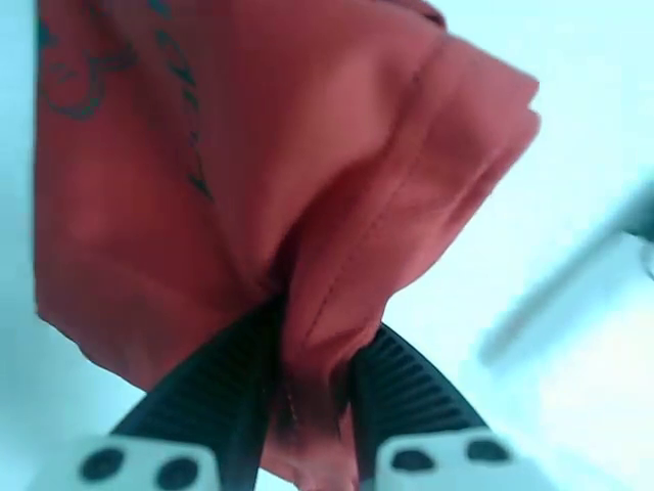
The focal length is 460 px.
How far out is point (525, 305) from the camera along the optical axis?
207mm

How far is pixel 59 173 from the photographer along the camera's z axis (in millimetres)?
178

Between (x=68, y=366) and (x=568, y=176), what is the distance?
0.794 feet

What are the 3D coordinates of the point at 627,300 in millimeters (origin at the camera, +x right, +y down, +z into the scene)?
(125, 25, 189)

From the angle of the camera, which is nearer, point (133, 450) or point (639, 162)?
point (133, 450)

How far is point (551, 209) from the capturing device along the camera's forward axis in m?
0.19

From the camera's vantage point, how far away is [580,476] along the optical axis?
242mm

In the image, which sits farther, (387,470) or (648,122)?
(648,122)

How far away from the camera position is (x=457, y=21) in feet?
0.54

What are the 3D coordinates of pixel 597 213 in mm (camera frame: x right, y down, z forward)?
(112, -11, 189)

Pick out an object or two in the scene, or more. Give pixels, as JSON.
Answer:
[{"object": "red shirt", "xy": [255, 153]}]

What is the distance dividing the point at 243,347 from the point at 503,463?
0.06m

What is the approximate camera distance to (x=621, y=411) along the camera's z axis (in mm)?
212

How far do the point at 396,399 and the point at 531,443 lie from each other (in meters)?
0.18

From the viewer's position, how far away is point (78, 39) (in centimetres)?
16.4

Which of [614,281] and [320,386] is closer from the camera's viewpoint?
[320,386]

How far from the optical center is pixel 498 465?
0.07 m

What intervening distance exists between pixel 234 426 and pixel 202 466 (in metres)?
0.01
